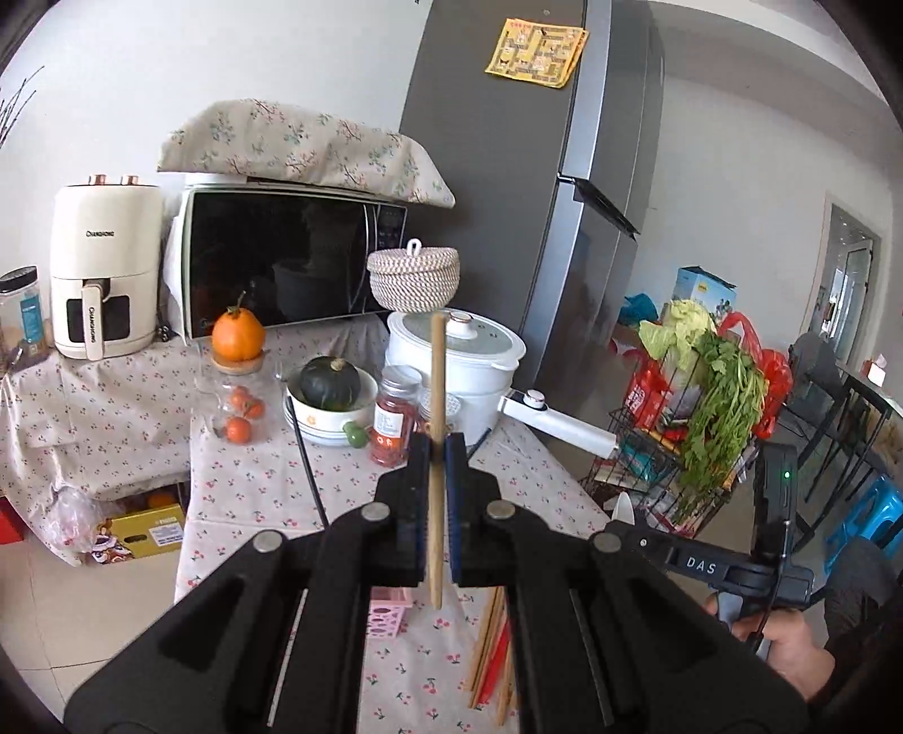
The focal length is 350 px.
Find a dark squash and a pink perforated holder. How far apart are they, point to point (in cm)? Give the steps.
Dark squash: pixel (327, 380), depth ≈ 50.8 cm
Pink perforated holder: pixel (387, 602), depth ≈ 21.8 cm
Difference in the image plane ≈ 19.9 cm
Depth difference = 50.8 - 21.8 = 29.0 cm
Total distance = √(difference in the image plane² + depth difference²) = √(19.9² + 29.0²) = 35.2 cm
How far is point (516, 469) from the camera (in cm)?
55.5
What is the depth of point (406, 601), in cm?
22.2
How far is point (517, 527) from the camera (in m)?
0.069
